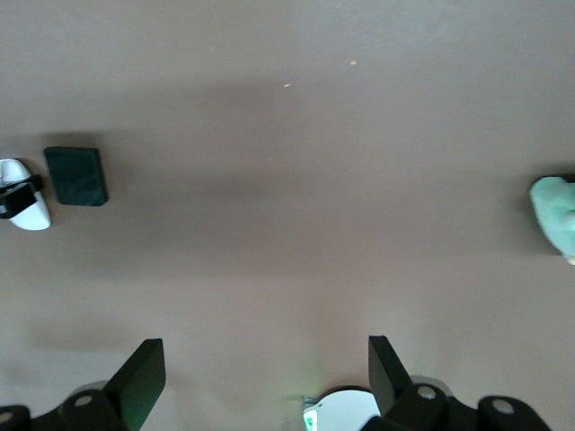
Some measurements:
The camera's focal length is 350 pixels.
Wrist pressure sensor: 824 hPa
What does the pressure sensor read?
The wrist pressure sensor reads 824 hPa.

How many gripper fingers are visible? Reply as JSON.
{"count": 2}

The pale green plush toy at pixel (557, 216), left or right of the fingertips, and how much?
Maybe 32.8 cm right.

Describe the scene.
A few objects lie on a plain grey-beige surface, mostly near the edges of the view. On the left are a dark squarish item and a white rounded item with a black part, and on the right is a mint-green item that is partly cut off. Black gripper fingers show at the bottom, with a white rounded object near the one on the right.

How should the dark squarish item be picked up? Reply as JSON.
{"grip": "pinch opposite sides", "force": "gentle", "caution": "avoid bumping the white item beside it"}

